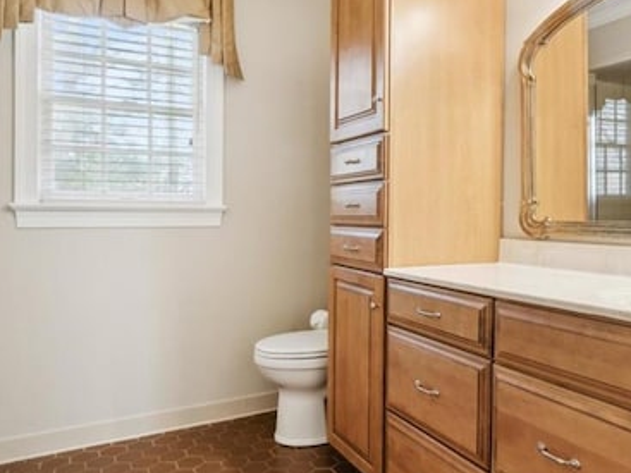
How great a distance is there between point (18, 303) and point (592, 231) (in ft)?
7.95

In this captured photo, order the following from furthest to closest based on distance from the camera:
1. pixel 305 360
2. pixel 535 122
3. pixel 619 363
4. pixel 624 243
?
1. pixel 305 360
2. pixel 535 122
3. pixel 624 243
4. pixel 619 363

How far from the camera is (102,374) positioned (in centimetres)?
262

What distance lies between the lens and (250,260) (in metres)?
2.88

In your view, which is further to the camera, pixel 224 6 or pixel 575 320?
pixel 224 6

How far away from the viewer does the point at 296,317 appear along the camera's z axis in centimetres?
299

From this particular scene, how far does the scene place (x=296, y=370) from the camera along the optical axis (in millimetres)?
2368

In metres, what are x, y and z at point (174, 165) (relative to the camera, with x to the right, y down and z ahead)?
(-0.70, -0.36, 2.73)

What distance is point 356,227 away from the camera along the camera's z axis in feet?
6.73

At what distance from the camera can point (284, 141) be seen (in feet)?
9.62

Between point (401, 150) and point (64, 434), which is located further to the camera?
point (64, 434)

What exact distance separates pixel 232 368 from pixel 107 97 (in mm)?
1503

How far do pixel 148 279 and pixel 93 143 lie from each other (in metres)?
0.70

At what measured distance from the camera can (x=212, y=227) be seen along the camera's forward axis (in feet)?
9.14

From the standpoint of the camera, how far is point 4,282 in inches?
96.7

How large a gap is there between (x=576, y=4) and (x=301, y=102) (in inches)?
62.5

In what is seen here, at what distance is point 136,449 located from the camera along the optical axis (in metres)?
2.53

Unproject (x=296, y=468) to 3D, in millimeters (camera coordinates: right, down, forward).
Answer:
(-66, 989, 2256)

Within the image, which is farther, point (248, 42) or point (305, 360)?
point (248, 42)

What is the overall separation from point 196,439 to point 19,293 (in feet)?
3.41

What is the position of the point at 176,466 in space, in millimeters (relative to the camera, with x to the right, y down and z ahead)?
(-579, 986, 2340)

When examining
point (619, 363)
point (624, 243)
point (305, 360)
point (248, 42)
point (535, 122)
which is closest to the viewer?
point (619, 363)

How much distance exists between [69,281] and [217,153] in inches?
36.0
